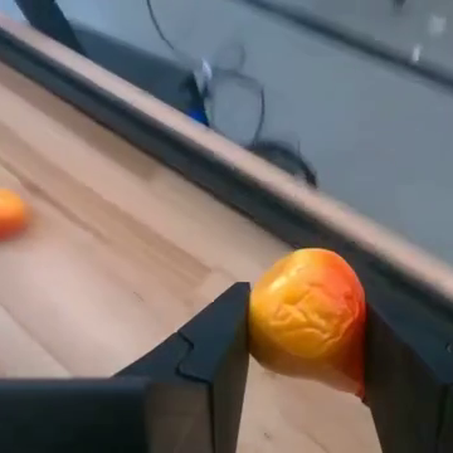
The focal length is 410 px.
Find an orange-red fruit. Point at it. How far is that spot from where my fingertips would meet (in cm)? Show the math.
Where the fingertips would meet: pixel (311, 298), depth ≈ 10.9 cm
Orange-red fruit: pixel (307, 312), depth ≈ 8.9 cm
Forward = object depth - fingertip depth = 8.9 - 10.9 = -2.0 cm
Right of the fingertips ≈ -0.3 cm
Down from the fingertips ≈ 0.0 cm
Distance = √(forward² + right² + down²) = √((-2.0)² + (-0.3)² + 0.0²) = 2.0 cm
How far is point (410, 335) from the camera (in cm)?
7.4
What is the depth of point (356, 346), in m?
0.091
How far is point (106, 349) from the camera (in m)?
0.230
